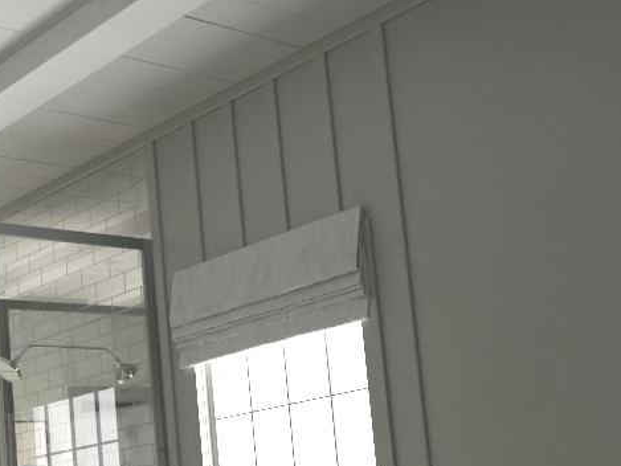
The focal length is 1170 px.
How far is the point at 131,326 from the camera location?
4589 mm

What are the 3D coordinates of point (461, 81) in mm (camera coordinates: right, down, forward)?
(455, -451, 3554)

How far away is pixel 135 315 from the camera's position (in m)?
4.61

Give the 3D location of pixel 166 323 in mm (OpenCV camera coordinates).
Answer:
(-559, 353, 4561)

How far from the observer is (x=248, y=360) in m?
4.26

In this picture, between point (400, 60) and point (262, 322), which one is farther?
point (262, 322)

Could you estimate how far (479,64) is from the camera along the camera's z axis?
3508 mm

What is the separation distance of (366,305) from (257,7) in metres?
0.99

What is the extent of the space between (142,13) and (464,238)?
1.14 m

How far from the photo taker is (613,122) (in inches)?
123

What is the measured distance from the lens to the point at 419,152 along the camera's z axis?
12.0 feet

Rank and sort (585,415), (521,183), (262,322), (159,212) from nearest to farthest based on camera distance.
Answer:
1. (585,415)
2. (521,183)
3. (262,322)
4. (159,212)

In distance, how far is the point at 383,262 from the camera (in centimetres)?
373

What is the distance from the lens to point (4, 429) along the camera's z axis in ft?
13.5

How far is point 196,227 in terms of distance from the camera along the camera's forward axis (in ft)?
14.7

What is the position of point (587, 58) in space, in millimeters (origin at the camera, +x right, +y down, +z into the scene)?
(755, -472, 3219)

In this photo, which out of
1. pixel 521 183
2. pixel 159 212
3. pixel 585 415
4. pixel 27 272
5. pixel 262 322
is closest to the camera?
pixel 585 415

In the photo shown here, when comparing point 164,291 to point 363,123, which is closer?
point 363,123

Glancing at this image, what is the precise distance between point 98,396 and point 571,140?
211 centimetres

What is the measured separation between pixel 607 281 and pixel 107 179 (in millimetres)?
2519

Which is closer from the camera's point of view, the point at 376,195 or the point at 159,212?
the point at 376,195

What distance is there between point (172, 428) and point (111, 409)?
0.24 metres

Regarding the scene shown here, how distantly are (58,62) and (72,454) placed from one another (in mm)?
1426
